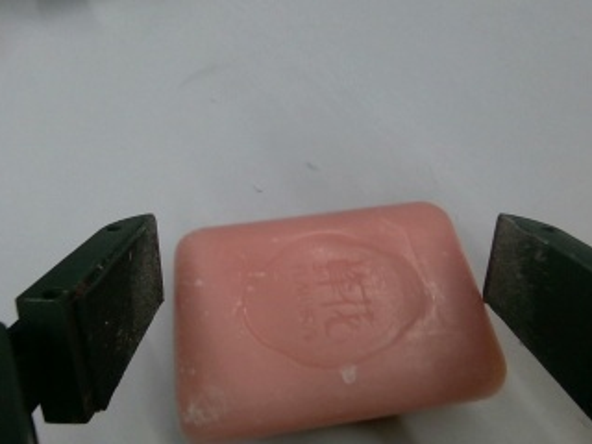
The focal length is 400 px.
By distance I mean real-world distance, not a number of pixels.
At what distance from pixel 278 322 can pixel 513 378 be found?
2.89 inches

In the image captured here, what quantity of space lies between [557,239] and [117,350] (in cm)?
8.8

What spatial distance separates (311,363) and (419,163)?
0.10m

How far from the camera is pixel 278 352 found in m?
0.09

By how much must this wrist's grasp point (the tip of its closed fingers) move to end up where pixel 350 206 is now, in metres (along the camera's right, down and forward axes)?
(0.013, -0.012, 0.034)

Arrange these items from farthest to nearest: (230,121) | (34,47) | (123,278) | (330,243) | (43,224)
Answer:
(34,47) > (230,121) > (43,224) > (330,243) > (123,278)

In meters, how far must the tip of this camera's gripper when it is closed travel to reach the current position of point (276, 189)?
0.04

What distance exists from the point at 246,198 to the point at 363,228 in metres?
0.05

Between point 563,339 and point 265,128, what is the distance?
0.12 metres

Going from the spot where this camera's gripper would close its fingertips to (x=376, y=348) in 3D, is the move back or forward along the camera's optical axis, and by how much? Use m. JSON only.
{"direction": "back", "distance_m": 0.019}

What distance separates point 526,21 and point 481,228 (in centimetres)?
13.2

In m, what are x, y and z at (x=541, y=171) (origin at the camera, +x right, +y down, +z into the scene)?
(0.095, -0.020, 0.156)

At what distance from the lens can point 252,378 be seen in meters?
0.09

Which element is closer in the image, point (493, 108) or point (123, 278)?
point (123, 278)

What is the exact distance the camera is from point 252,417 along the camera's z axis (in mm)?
88

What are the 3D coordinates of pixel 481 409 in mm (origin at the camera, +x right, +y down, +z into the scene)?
(52, 52, 112)

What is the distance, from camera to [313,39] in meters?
0.20

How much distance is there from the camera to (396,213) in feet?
0.37

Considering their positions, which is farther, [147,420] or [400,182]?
[400,182]

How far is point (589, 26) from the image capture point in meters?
0.20

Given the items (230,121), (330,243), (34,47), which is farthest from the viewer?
(34,47)

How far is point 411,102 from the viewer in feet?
0.57

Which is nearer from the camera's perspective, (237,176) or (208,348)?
(208,348)

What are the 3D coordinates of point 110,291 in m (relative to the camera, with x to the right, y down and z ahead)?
(-0.034, 0.013, 0.072)

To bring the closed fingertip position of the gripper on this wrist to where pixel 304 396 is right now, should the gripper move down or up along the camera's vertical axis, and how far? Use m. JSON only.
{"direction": "down", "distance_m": 0.033}

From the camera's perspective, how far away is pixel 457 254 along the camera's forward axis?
0.350 feet

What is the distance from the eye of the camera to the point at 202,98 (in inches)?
6.81
